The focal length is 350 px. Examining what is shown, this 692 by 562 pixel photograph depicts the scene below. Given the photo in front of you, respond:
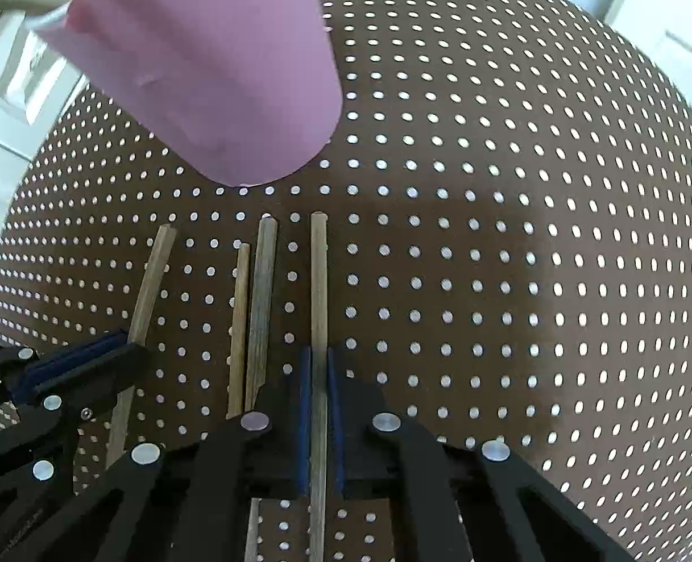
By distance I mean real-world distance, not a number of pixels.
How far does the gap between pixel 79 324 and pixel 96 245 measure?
4.0cm

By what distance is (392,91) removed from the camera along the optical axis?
12.9 centimetres

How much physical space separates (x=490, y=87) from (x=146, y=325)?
17.4cm

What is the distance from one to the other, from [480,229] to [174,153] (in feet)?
0.43

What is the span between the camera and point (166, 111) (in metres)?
0.08

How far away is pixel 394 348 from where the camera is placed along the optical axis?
116 millimetres

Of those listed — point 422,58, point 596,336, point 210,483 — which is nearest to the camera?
point 210,483

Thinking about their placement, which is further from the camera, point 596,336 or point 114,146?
point 114,146

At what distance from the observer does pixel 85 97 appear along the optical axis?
157 mm

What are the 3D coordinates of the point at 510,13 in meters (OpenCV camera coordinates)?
(0.092, -0.139, 0.130)

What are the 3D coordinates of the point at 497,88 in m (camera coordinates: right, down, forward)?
(0.067, -0.081, 0.124)

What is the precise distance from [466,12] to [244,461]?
0.20m

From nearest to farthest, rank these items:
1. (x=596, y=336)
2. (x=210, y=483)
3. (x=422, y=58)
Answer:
(x=210, y=483)
(x=596, y=336)
(x=422, y=58)

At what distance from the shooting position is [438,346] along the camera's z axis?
0.375 feet

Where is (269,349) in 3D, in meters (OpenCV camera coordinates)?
(-0.027, 0.024, 0.121)

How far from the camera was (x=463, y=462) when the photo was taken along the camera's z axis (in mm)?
71

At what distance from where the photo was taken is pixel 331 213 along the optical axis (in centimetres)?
12.5

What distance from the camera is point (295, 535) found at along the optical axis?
0.11 meters

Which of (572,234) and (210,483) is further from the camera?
(572,234)

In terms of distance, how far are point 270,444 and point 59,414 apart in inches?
2.59

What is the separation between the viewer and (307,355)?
11.0 cm

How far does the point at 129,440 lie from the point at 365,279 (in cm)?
12.4

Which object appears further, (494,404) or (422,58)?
(422,58)
